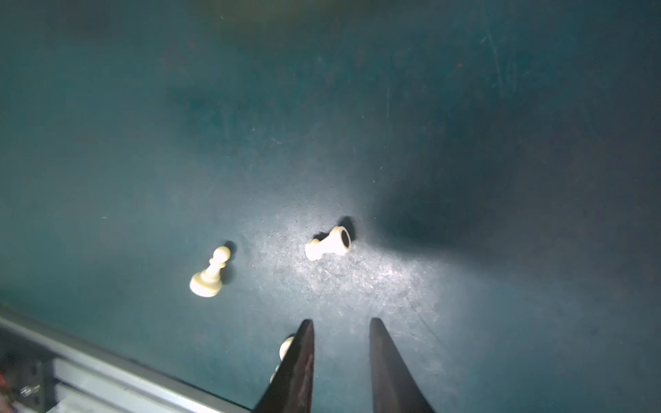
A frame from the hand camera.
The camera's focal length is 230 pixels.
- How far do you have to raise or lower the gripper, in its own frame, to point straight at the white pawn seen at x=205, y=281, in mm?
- Down 39 millimeters
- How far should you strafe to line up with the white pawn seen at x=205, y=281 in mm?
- Left 98 millimeters
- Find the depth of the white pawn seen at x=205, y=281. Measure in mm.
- ~173 millimeters
